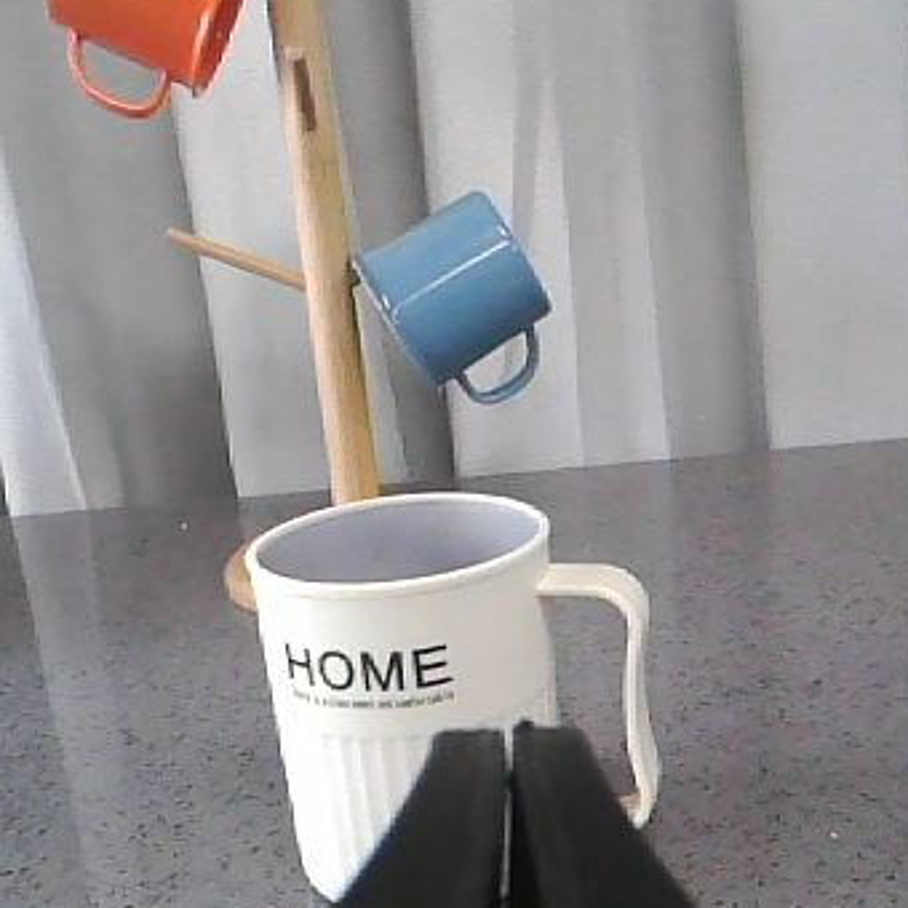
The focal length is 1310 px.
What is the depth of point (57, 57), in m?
0.74
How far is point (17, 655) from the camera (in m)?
0.56
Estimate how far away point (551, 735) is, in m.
0.11
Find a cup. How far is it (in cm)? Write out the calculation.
Position in the image: (455, 289)
Edge pixels: (402, 343), (532, 270)
Size in pixels = √((532 − 402)² + (343 − 270)²) = 149 px
Real size ≈ 6.8 cm
Depth = focal length × real size ÷ size in pixels = 1310 × 6.8 ÷ 149 = 59.8 cm
